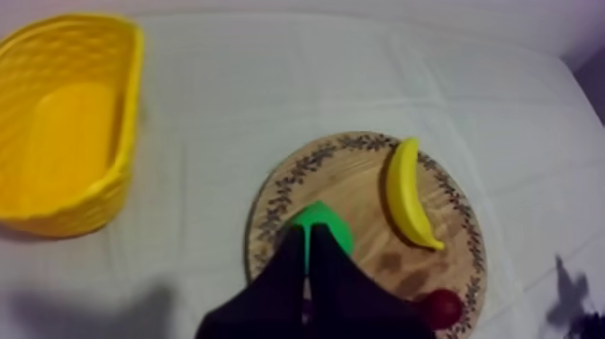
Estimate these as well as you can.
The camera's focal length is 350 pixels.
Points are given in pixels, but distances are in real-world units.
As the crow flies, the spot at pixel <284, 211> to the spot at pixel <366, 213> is 107 millimeters.
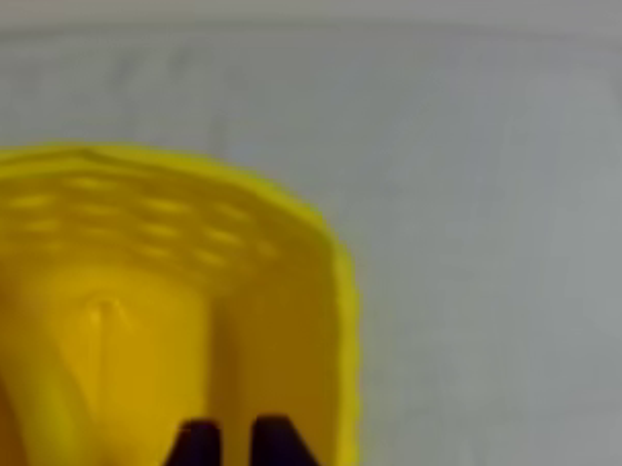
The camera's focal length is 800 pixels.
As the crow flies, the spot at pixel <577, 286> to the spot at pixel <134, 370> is 237 millimeters.
